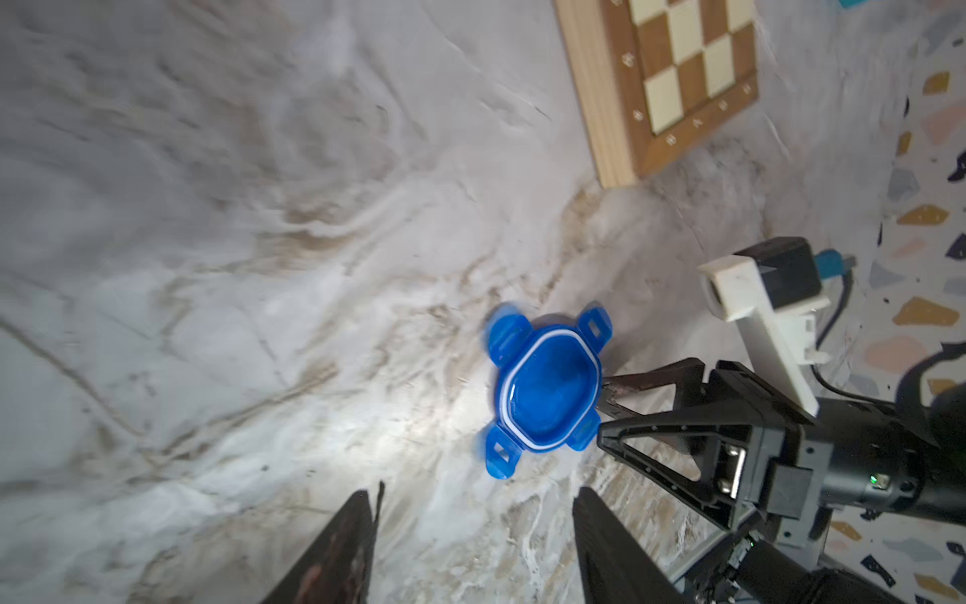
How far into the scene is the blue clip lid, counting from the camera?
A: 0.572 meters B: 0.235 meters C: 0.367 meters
B
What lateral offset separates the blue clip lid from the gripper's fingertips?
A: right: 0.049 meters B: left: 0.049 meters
A
